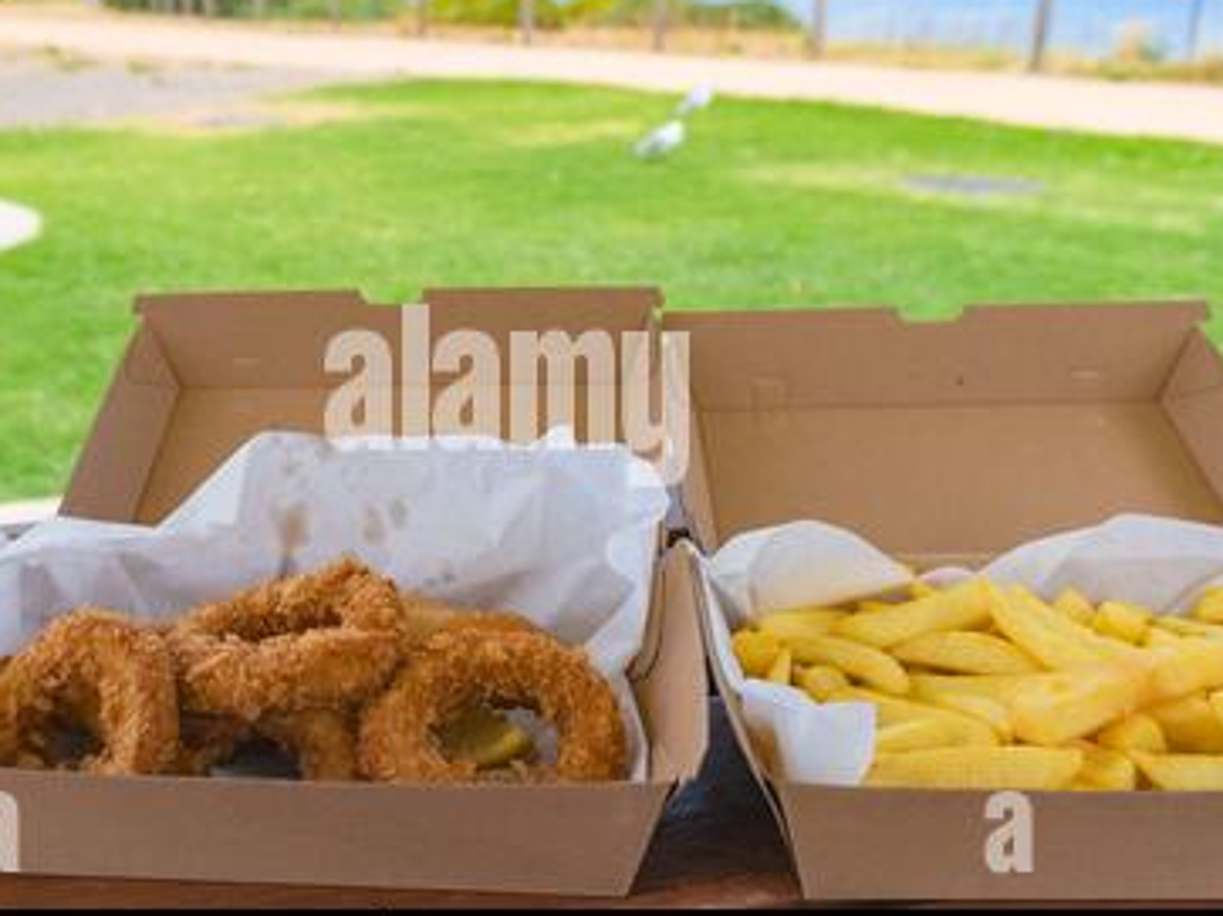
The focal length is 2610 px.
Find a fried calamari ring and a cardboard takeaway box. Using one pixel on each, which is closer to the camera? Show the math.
Fried calamari ring: pixel (491, 684), depth ≈ 63.5 cm
Cardboard takeaway box: pixel (282, 819), depth ≈ 56.5 cm
Depths: 56.5 < 63.5
Answer: cardboard takeaway box
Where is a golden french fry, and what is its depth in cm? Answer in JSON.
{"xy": [978, 768], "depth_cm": 58.9}
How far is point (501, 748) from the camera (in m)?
0.658
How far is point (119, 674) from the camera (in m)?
0.616
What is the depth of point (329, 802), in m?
0.562
